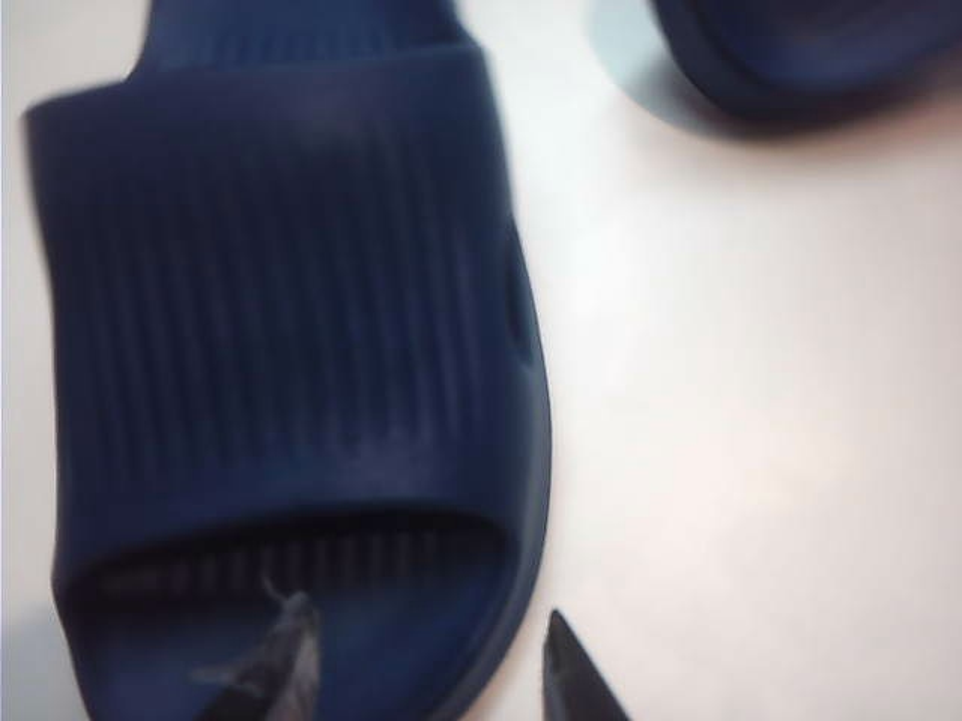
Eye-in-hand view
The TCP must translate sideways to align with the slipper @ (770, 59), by 9.5cm to the right.
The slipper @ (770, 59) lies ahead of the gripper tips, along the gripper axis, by 17.2cm.
